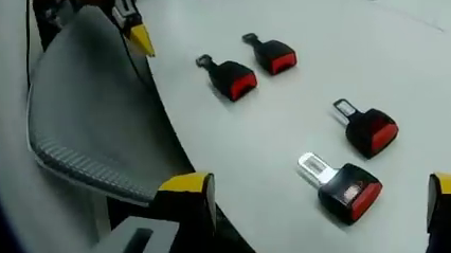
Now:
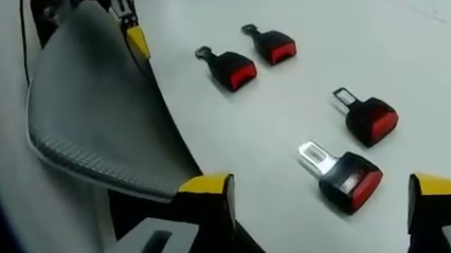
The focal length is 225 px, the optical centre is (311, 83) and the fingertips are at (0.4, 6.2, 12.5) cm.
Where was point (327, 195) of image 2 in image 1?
[326, 206]
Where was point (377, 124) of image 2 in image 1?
[377, 135]
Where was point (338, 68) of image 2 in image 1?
[339, 77]
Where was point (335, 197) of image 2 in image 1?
[334, 208]
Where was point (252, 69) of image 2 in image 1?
[252, 79]
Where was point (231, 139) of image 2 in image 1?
[231, 148]
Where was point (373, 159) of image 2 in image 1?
[372, 170]
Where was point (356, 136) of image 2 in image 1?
[355, 147]
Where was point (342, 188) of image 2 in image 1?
[341, 200]
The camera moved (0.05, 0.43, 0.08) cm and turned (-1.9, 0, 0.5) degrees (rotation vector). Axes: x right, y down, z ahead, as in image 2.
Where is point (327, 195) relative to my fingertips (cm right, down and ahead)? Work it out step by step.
Match in image 1: (326, 206)
Lens distortion: too large to triangulate
Estimated depth ≈ 20.1 cm
Right of the camera ≈ 1.6 cm
Down from the camera ≈ 11.0 cm
From the fingertips = (right, down, depth) − fingertips = (1.6, 11.0, 20.1) − (0.4, 6.2, 12.5) = (1.2, 4.8, 7.6) cm
Between the fingers? no
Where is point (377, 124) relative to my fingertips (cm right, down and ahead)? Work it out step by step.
Match in image 1: (377, 135)
Lens distortion: small
Corrected for the turn = (377, 135) rotated by (1.9, 0, -0.5) degrees = (377, 127)
Disparity in y = 127 − 124 = 3 px, too small to triangulate
Estimated depth ≈ 25.0 cm
Right of the camera ≈ 7.6 cm
Down from the camera ≈ 4.8 cm
From the fingertips = (right, down, depth) − fingertips = (7.6, 4.8, 25.0) − (0.4, 6.2, 12.5) = (7.2, -1.4, 12.5) cm
Between the fingers? no
